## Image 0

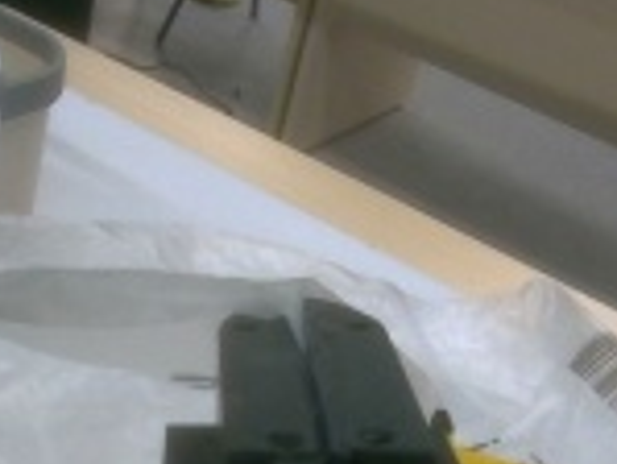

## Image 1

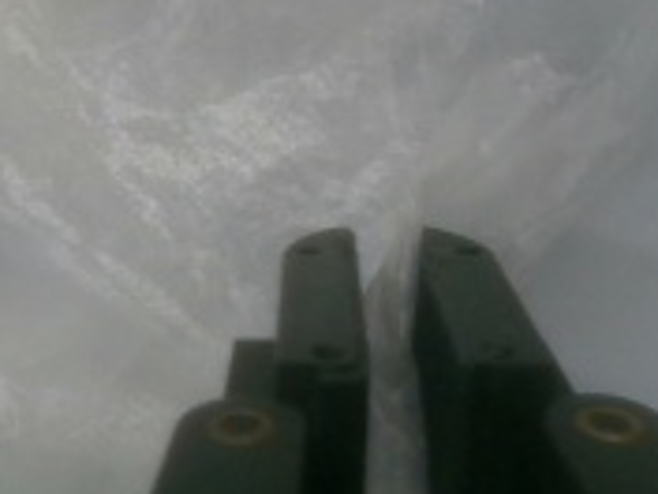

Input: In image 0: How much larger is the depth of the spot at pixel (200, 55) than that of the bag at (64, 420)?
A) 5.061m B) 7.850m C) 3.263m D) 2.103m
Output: D
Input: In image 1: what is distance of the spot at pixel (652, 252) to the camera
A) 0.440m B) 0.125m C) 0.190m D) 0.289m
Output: B
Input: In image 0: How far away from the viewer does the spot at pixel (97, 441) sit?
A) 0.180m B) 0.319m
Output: B
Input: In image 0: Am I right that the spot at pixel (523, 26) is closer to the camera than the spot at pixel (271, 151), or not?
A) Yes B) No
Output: B
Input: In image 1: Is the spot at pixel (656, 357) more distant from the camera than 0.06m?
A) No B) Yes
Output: B
